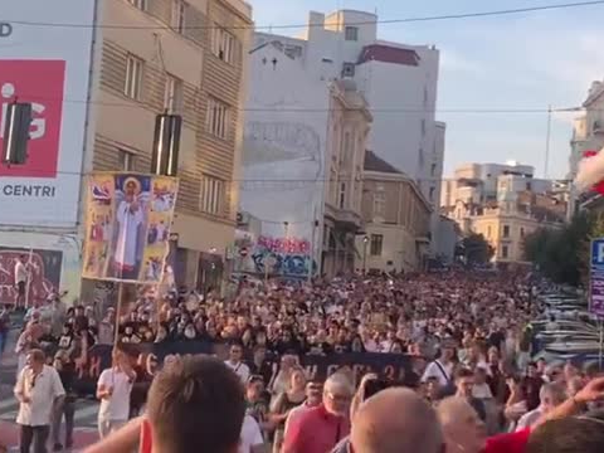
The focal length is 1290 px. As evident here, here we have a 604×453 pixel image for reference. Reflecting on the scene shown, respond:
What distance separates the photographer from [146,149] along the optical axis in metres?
42.9

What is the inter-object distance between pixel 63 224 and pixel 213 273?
1353 cm

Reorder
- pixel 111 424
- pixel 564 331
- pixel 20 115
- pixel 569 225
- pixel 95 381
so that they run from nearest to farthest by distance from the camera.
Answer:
pixel 111 424 → pixel 95 381 → pixel 20 115 → pixel 564 331 → pixel 569 225

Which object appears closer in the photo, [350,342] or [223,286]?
[350,342]

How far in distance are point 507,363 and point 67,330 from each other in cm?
780

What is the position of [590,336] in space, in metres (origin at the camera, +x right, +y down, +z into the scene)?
(7.59, 2.90, 33.83)

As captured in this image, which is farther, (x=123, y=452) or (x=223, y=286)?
(x=223, y=286)

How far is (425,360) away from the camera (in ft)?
62.3

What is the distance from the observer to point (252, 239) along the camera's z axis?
65.4m

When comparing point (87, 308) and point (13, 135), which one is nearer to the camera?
point (13, 135)

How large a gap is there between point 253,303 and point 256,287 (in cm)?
1273

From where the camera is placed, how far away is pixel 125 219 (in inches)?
757

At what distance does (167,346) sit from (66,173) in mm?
18589

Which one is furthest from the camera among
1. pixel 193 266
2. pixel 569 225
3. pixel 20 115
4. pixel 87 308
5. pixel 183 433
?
pixel 569 225

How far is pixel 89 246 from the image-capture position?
1921 cm

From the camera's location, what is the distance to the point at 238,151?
5291 centimetres

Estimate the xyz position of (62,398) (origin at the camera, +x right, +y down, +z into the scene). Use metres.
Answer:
(-2.73, 1.96, 14.69)

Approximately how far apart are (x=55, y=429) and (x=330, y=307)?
71.9 feet

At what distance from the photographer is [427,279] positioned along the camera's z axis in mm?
75486

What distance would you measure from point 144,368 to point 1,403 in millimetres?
5408

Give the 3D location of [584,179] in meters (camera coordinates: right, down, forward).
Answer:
(1.22, -0.20, 5.55)

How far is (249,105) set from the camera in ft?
241

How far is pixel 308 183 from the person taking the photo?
73437 millimetres
